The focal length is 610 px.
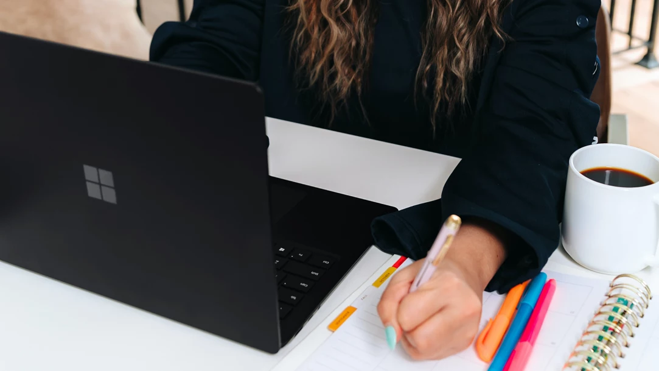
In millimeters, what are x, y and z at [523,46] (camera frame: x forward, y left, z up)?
(760, -243, 174)

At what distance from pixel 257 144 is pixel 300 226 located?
286mm

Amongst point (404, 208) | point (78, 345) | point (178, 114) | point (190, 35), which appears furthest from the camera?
point (190, 35)

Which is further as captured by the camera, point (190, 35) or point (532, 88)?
point (190, 35)

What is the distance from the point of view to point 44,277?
0.63 metres

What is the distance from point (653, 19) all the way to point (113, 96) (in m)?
3.12

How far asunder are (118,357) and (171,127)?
23 cm

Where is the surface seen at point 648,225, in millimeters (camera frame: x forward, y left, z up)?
(576, -303, -38)

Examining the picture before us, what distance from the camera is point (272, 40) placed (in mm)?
1041

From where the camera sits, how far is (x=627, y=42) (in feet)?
10.4

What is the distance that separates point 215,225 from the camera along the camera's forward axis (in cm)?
46

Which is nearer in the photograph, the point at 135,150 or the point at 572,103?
the point at 135,150

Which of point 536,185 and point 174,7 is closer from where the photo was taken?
point 536,185

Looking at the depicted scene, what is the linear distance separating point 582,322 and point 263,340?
0.94 ft

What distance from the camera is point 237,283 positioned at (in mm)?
474

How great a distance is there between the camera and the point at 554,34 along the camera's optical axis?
0.74 meters

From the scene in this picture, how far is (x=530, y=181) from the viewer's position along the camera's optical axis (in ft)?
2.07

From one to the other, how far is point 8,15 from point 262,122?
1.70m

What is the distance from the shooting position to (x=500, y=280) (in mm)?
594

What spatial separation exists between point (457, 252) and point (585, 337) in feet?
0.43

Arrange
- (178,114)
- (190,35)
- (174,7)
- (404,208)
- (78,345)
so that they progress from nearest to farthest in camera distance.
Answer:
(178,114) < (78,345) < (404,208) < (190,35) < (174,7)

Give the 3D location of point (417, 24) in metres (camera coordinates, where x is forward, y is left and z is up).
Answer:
(0.92, -0.13, 0.24)

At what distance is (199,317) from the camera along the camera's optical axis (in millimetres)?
531
